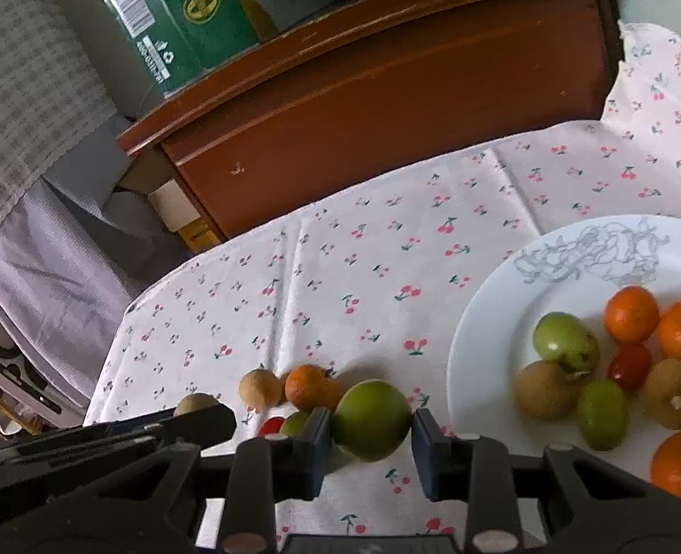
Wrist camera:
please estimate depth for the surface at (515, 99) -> 34.4 cm
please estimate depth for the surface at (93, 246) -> 55.5 cm
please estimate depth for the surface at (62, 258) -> 55.0 cm
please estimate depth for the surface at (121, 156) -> 62.0 cm
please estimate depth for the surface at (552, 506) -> 6.6 cm
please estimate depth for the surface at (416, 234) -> 32.7 cm
